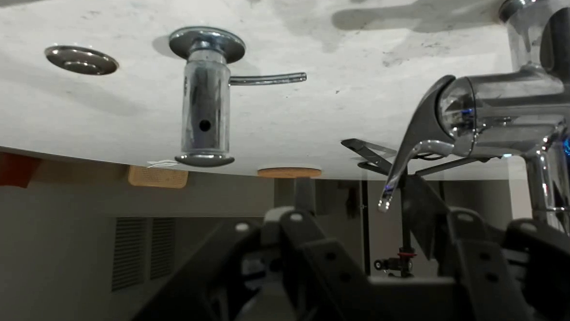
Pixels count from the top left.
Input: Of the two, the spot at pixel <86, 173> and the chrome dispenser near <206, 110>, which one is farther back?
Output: spot at pixel <86, 173>
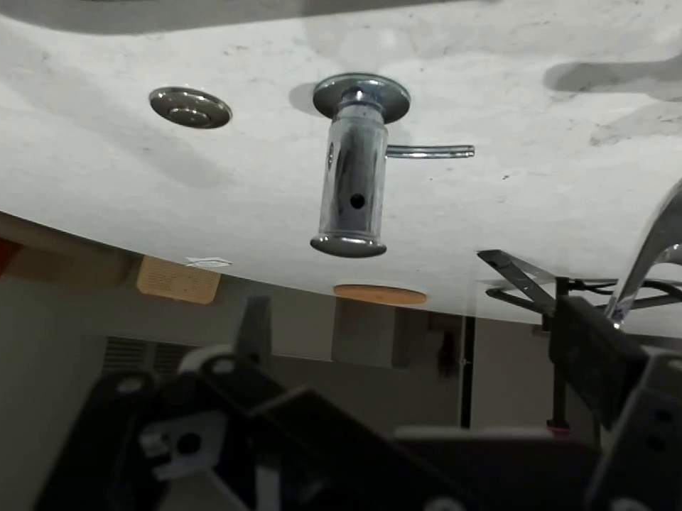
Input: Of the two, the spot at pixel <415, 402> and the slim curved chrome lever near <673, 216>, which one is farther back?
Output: spot at pixel <415, 402>
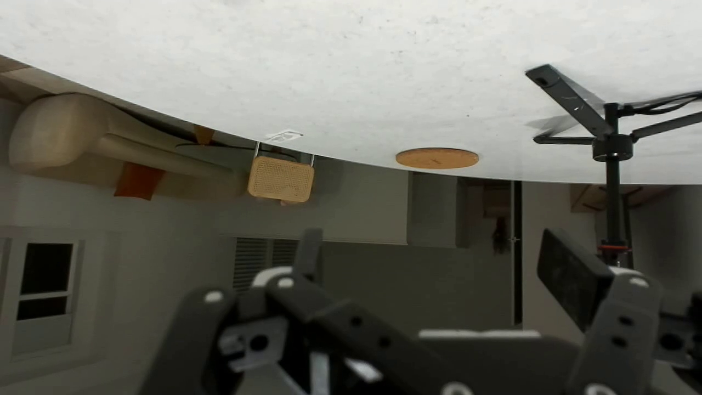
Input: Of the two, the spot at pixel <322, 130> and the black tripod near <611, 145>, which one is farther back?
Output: spot at pixel <322, 130>
